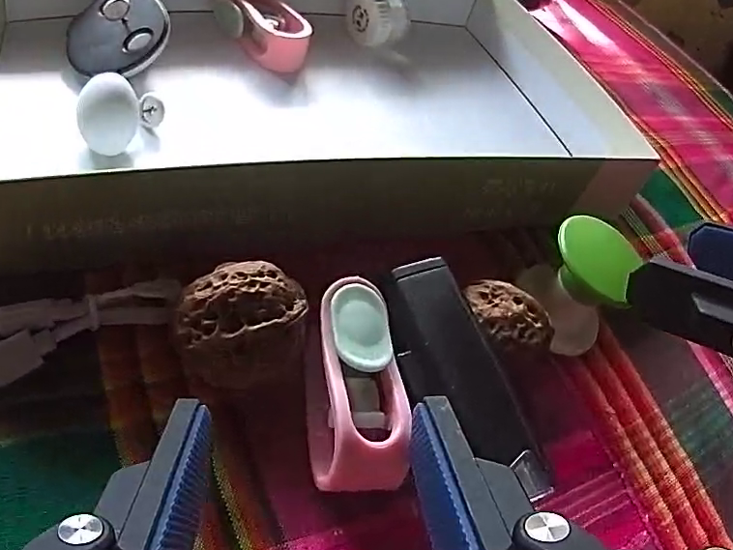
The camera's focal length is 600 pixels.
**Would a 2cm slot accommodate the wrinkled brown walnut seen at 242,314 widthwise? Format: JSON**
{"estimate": false}

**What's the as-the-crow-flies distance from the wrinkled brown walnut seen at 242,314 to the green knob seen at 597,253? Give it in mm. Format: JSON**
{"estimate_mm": 104}

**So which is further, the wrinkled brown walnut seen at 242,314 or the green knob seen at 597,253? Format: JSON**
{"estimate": "green knob"}

